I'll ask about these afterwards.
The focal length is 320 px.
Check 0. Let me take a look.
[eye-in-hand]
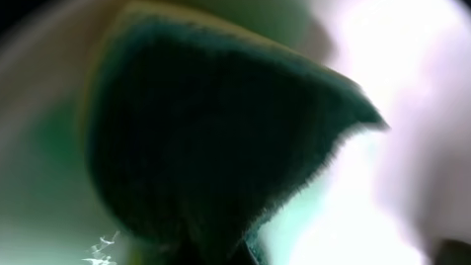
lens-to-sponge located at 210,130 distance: 9.4 cm.
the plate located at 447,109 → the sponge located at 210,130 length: 9.8 cm.
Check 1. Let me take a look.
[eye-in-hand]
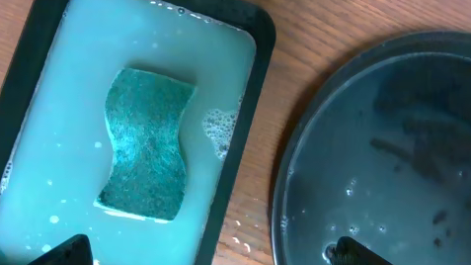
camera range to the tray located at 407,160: 32.4 cm.
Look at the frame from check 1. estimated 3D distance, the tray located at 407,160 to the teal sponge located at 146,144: 25.1 cm.
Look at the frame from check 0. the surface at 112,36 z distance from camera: 7.8 cm.
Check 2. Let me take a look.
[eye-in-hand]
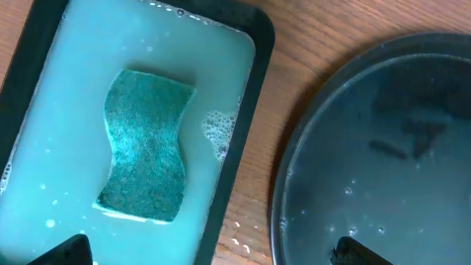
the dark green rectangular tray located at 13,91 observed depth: 23.4 cm.
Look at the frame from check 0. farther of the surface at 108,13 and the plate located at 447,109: The plate located at 447,109.
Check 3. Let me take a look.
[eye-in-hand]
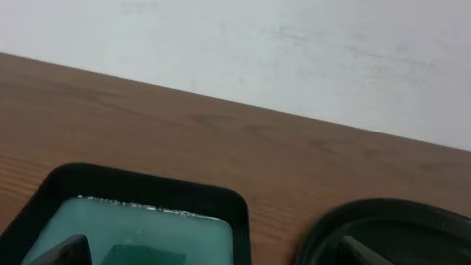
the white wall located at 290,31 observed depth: 56.2 cm.
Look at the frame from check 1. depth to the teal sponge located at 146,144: 24.9 cm.
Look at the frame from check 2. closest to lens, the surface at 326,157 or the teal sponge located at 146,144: The teal sponge located at 146,144.
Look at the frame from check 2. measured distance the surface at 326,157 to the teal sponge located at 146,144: 16.6 cm.
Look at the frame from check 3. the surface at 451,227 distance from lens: 40.5 cm.
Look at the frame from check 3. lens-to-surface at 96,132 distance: 43.1 cm.
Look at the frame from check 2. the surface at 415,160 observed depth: 32.6 cm.
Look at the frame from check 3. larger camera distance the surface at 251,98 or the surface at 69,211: The surface at 251,98.
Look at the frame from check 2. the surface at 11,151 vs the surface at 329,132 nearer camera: The surface at 11,151.
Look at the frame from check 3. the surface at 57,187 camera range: 29.1 cm.
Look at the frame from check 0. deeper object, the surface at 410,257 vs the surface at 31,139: The surface at 410,257.
